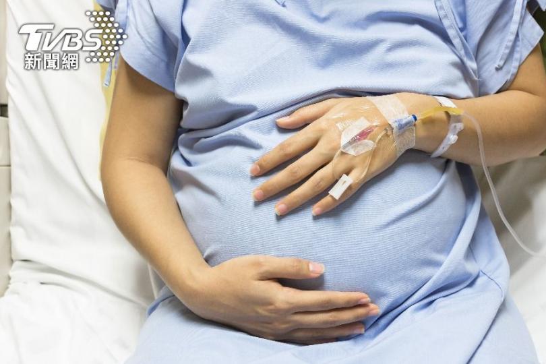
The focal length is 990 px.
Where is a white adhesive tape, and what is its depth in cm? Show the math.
Pixel: (393, 115)
Edges: (383, 96), (410, 148)
Span in the image = √((410 - 383)² + (148 - 96)²) = 59 px
Physical span ≈ 5.3 cm
Depth = focal length × physical span / span in the image = 990 × 5.3 / 59 = 88.9 cm
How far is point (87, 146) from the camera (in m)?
1.188
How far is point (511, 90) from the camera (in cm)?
97.8
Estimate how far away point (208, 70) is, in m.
0.895
